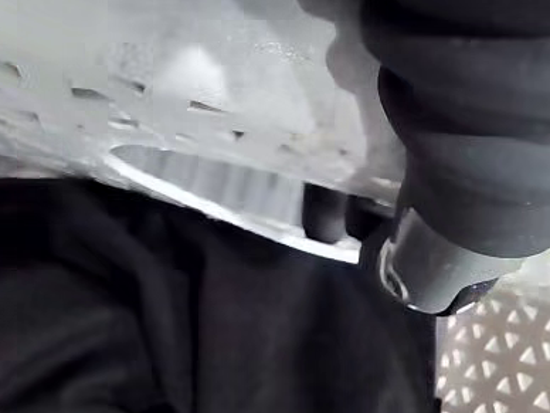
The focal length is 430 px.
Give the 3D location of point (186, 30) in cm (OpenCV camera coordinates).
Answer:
(-1.4, -2.7, 6.5)

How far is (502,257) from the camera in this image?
0.07 meters

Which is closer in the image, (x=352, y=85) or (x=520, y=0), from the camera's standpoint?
(x=520, y=0)

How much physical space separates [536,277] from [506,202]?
0.13 m

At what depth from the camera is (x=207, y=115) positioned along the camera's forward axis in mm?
76

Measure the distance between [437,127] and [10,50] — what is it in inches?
2.65

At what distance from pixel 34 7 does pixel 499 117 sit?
0.218ft

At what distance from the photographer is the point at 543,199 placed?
0.06 meters

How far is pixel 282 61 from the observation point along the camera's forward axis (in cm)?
6.7

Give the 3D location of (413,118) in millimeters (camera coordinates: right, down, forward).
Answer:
(20, -13, 61)

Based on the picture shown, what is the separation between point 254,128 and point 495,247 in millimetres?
46

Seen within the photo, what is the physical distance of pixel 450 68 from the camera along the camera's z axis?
1.95 inches

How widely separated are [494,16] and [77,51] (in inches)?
2.31

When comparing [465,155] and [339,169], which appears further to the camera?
[339,169]

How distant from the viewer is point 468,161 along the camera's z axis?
5.8cm

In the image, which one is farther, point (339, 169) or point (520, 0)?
point (339, 169)

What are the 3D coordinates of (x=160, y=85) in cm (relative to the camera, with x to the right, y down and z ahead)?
(-1.8, -1.9, 6.9)

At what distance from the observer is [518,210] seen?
2.48 inches

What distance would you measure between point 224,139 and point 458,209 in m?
0.05

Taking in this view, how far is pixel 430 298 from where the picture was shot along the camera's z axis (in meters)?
0.09

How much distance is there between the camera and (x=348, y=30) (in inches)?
2.55
